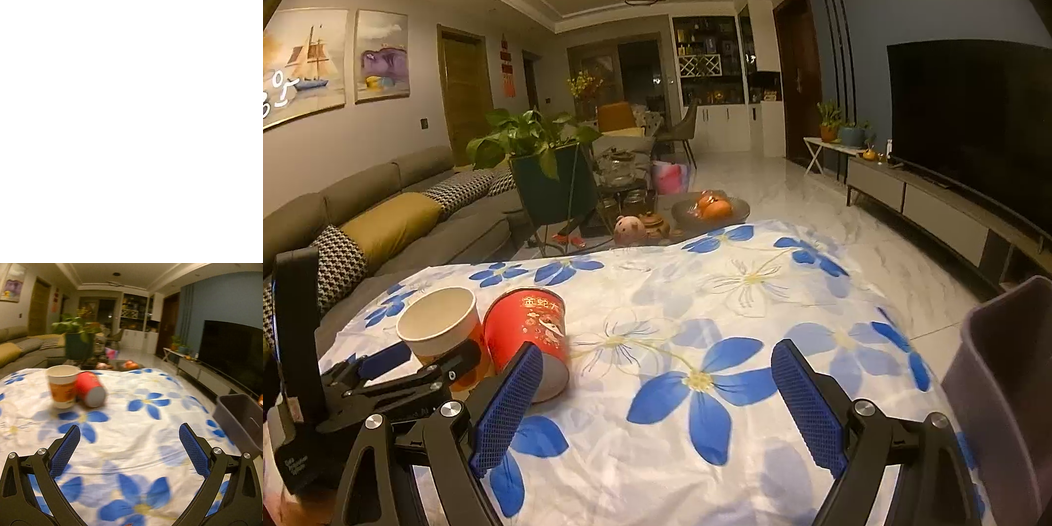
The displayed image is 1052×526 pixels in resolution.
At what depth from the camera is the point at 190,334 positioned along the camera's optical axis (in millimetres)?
2398

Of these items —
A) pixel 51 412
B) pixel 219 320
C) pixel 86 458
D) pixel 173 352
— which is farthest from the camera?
pixel 173 352

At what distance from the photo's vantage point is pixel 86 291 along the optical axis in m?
3.293

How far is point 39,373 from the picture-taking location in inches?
13.97

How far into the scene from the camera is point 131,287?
334.0 cm

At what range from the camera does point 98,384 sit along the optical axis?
0.795 ft

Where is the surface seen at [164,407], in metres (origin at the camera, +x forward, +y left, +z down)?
(0.268, -0.073, 0.029)

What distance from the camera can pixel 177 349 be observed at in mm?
2477

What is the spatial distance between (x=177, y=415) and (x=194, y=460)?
0.582 feet

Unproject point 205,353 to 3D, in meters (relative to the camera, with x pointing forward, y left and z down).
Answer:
(1.829, -1.332, -0.721)

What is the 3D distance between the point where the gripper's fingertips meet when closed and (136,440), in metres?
0.080

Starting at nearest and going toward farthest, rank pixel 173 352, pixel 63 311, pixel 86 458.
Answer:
pixel 86 458 → pixel 173 352 → pixel 63 311

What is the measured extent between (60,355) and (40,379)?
51.56 inches

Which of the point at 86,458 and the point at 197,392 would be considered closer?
the point at 86,458

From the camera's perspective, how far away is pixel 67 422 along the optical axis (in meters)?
0.207

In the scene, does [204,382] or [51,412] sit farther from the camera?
[204,382]

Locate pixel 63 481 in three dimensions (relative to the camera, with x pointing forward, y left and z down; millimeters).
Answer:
(114, 89, 115)

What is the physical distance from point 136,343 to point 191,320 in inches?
107.68

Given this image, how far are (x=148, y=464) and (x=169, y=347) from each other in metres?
3.745

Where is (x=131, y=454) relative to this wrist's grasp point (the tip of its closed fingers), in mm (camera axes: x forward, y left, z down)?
(44, -2, 61)

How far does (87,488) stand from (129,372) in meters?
0.419

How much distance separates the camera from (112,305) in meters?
3.897

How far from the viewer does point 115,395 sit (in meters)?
0.312

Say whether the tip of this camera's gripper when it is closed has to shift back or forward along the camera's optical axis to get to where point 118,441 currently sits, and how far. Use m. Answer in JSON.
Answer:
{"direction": "forward", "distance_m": 0.061}

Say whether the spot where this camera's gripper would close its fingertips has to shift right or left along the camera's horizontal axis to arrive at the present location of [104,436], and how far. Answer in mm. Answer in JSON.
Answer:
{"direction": "left", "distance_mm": 45}

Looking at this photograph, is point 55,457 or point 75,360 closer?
point 55,457

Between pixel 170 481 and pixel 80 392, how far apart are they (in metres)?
0.231
